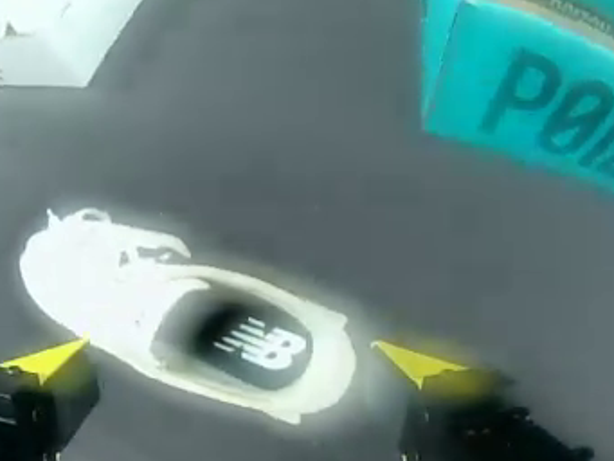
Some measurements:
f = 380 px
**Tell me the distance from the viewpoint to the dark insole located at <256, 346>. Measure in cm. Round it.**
Roughly 25 centimetres.

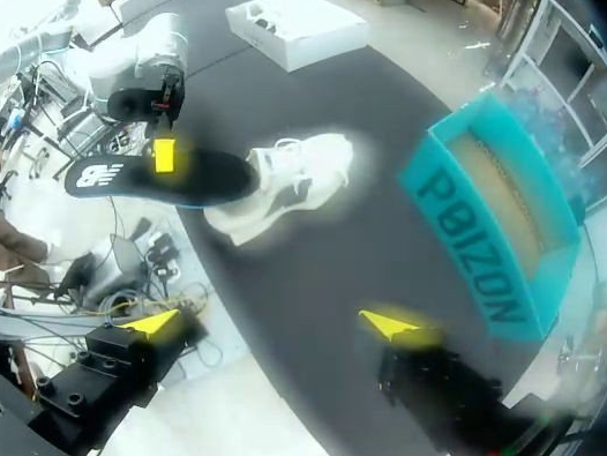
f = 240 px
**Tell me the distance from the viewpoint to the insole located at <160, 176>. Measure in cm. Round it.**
Roughly 25 centimetres.

